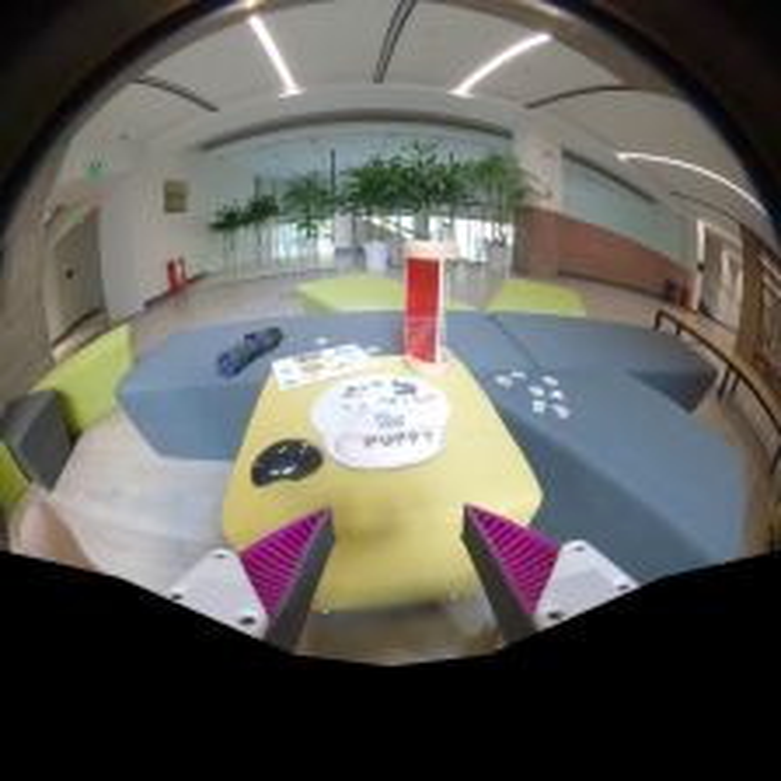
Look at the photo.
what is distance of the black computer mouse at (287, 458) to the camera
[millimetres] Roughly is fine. 368
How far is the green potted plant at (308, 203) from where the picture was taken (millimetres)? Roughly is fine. 5208
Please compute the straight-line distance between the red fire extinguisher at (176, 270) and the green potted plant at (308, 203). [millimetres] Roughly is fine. 2933
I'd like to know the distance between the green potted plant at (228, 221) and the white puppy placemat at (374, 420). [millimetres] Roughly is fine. 6735
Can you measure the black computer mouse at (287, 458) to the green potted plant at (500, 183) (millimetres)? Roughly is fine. 4631
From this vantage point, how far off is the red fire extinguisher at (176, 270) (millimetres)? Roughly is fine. 3991
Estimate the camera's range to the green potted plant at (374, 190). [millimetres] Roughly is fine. 3309
